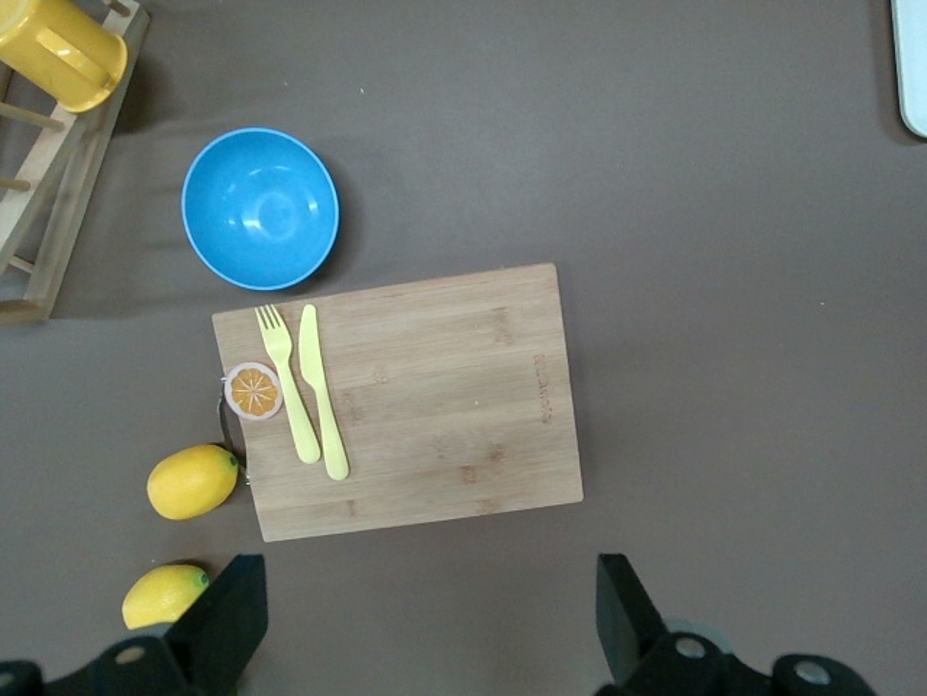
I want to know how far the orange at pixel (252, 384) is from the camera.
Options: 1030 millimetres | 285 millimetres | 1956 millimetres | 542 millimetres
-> 542 millimetres
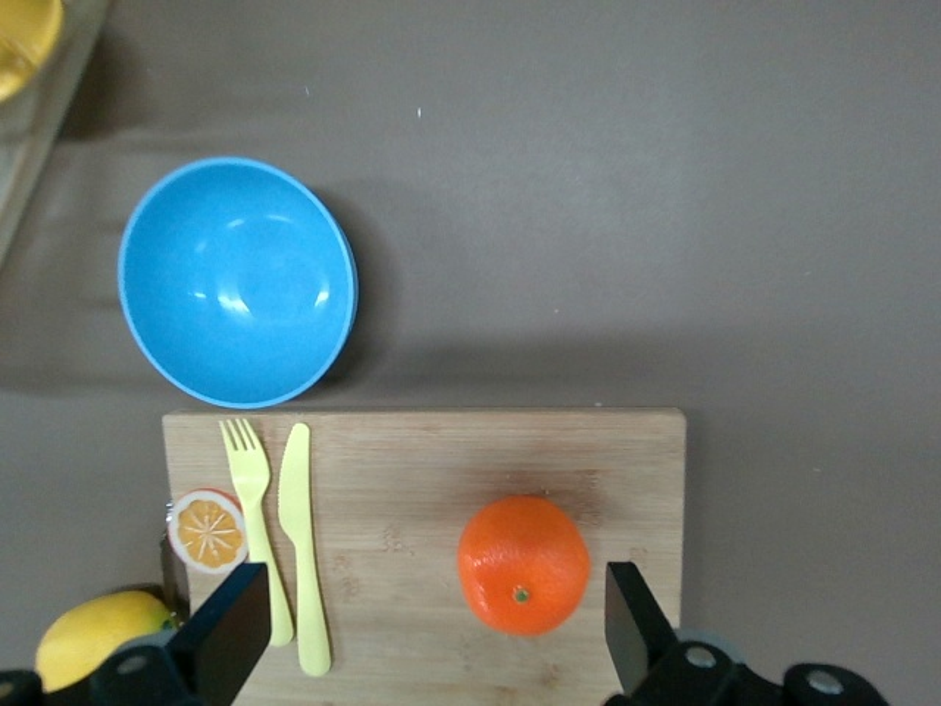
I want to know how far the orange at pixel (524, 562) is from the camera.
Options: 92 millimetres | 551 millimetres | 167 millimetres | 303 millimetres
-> 303 millimetres
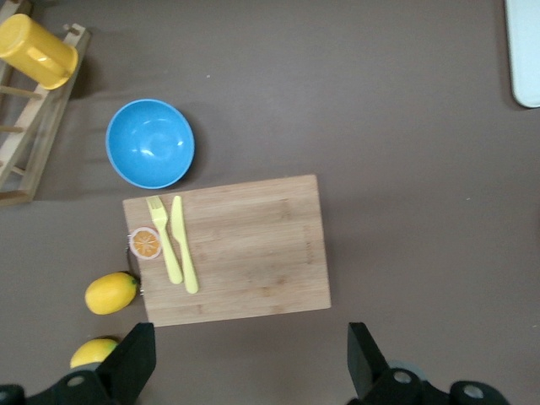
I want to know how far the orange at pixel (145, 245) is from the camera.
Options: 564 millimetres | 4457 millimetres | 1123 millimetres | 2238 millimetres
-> 564 millimetres
